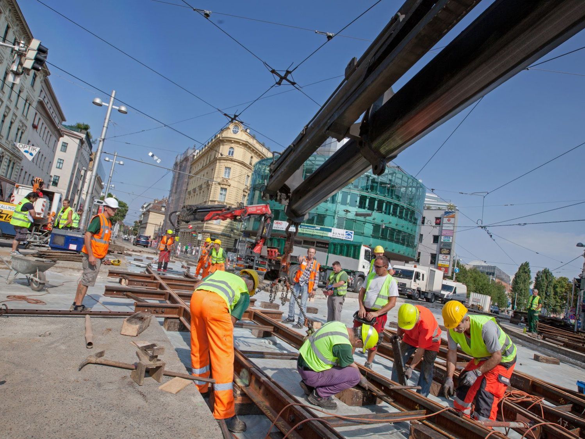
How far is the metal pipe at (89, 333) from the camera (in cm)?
371.3
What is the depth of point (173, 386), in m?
2.97
